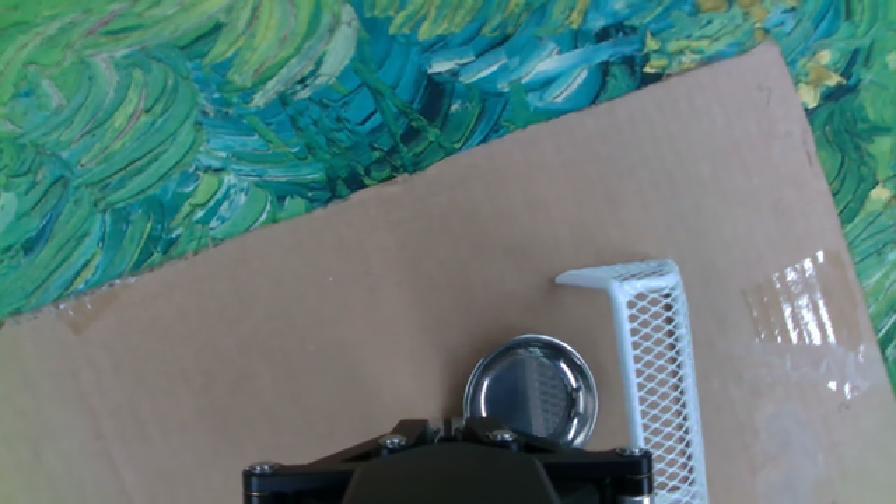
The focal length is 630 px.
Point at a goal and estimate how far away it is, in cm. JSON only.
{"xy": [648, 367], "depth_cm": 30.0}
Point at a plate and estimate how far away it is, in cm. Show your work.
Position in the image: (531, 395)
Endpoints: (475, 368), (597, 402)
Apparent size = √((597 - 475)² + (402 - 368)²) = 127 px
Actual size ≈ 5.9 cm
Depth = focal length × actual size / apparent size = 630 × 5.9 / 127 = 29.3 cm
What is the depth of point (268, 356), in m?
0.271
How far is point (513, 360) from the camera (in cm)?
28.7
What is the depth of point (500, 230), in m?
0.290
